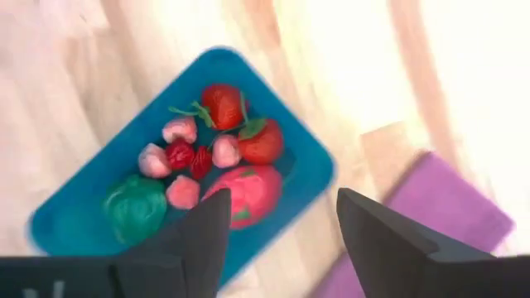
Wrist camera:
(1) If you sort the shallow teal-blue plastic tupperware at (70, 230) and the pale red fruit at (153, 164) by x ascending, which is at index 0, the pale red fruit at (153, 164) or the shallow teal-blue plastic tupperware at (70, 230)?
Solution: the shallow teal-blue plastic tupperware
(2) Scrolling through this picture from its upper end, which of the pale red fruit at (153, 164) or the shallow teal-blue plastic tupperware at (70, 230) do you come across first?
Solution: the pale red fruit
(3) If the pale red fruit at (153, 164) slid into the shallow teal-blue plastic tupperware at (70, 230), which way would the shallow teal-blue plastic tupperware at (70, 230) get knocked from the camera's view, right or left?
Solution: left
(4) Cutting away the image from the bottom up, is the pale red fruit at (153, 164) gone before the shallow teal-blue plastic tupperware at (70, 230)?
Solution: no
